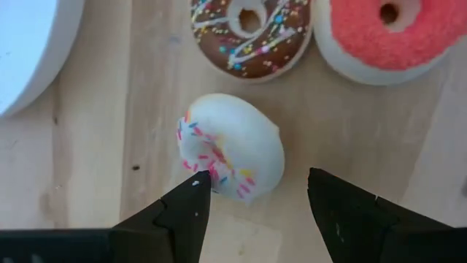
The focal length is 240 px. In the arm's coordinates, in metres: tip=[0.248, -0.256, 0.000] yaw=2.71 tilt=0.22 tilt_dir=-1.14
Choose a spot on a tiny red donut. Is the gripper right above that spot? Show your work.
Tiny red donut: at (387, 33)
Going straight down, the gripper lands at: (257, 175)
Error right in the image: about 0.043 m
Error up in the image: about 0.059 m
Image right, in the arm's axes = (cos(yaw), sin(yaw)) = (cos(2.71), sin(2.71)) = (-0.908, 0.418)
Image up, in the arm's axes = (-sin(yaw), cos(yaw)) = (-0.418, -0.908)
Move = error right * image right + error up * image up = 0.043 * (-0.908, 0.418) + 0.059 * (-0.418, -0.908) = (-0.064, -0.036) m
Target = tip + move = (0.248, -0.256) + (-0.064, -0.036) = (0.184, -0.292) m
Length of the move = sqrt((-0.064)^2 + (-0.036)^2) = 0.073 m
Lined up (within 0.02 m)? 0.073 >= 0.02, so no
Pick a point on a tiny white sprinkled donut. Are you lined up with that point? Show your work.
Tiny white sprinkled donut: at (230, 147)
Going straight down, the gripper lands at: (257, 175)
Error right in the image: about -0.011 m
Error up in the image: about 0.016 m
Image right, in the arm's axes = (cos(yaw), sin(yaw)) = (cos(2.71), sin(2.71)) = (-0.908, 0.418)
Image up, in the arm's axes = (-sin(yaw), cos(yaw)) = (-0.418, -0.908)
Move = error right * image right + error up * image up = -0.011 * (-0.908, 0.418) + 0.016 * (-0.418, -0.908) = (0.003, -0.019) m
Target = tip + move = (0.248, -0.256) + (0.003, -0.019) = (0.251, -0.275) m
Length of the move = sqrt(0.003^2 + (-0.019)^2) = 0.019 m
Lined up (within 0.02 m)? 0.019 < 0.02, so yes
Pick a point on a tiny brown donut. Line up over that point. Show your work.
Tiny brown donut: at (252, 30)
Going straight down, the gripper lands at: (257, 175)
Error right in the image: about -0.002 m
Error up in the image: about 0.063 m
Image right, in the arm's axes = (cos(yaw), sin(yaw)) = (cos(2.71), sin(2.71)) = (-0.908, 0.418)
Image up, in the arm's axes = (-sin(yaw), cos(yaw)) = (-0.418, -0.908)
Move = error right * image right + error up * image up = -0.002 * (-0.908, 0.418) + 0.063 * (-0.418, -0.908) = (-0.025, -0.058) m
Target = tip + move = (0.248, -0.256) + (-0.025, -0.058) = (0.223, -0.314) m
Length of the move = sqrt((-0.025)^2 + (-0.058)^2) = 0.063 m
Lined up before the move (within 0.02 m)? 0.063 >= 0.02, so no
